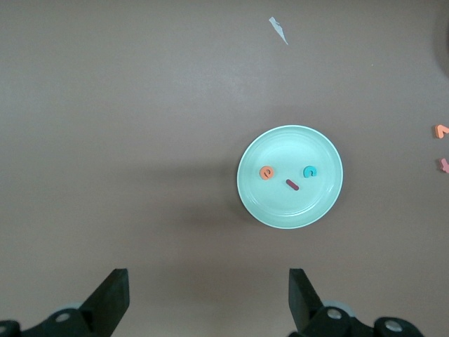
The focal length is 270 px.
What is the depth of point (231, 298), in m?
0.576
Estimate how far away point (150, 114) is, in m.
0.502
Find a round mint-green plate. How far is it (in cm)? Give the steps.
Pixel: (289, 149)
Opposite edges: (237, 176), (342, 176)
Span in pixels = 342 − 237 = 105 px
True span ≈ 19.6 cm
Depth = focal length × true span / span in pixels = 270 × 19.6 / 105 = 50.4 cm
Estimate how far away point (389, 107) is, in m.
0.505
